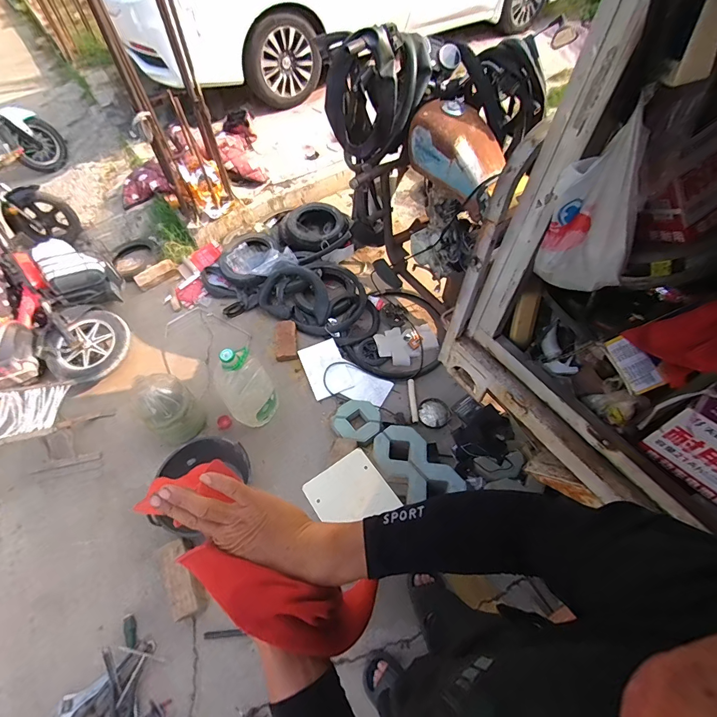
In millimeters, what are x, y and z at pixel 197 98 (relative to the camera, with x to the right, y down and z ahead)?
(-790, -1279, 1855)

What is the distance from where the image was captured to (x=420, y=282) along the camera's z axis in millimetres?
1796

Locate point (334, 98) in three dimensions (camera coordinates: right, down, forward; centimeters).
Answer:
(-8.2, -90.8, 131.4)

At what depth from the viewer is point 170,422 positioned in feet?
4.994

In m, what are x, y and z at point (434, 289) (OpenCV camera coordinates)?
(0.353, -0.319, 1.743)

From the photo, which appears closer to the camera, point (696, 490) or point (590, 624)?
point (590, 624)

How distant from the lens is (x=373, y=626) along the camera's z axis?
125.9 cm

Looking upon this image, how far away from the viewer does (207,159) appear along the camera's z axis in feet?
7.028

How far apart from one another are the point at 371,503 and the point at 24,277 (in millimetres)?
2105

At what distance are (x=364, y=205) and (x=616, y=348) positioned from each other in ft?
4.005

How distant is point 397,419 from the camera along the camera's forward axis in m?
1.726

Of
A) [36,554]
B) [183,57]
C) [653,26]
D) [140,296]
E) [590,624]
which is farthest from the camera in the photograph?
[140,296]

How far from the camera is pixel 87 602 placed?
1.364 meters

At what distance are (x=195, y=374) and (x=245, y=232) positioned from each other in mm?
987

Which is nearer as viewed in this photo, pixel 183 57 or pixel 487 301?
pixel 487 301

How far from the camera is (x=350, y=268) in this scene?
2249 mm

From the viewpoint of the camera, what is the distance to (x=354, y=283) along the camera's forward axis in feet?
6.819

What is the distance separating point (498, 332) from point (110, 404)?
1.726 metres

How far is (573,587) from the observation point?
320mm

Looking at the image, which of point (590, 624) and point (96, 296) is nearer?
point (590, 624)

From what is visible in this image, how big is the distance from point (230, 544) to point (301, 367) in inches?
58.97

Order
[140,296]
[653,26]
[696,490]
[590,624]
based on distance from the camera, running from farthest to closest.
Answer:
[140,296], [696,490], [653,26], [590,624]

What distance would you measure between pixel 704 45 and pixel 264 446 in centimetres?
168.1
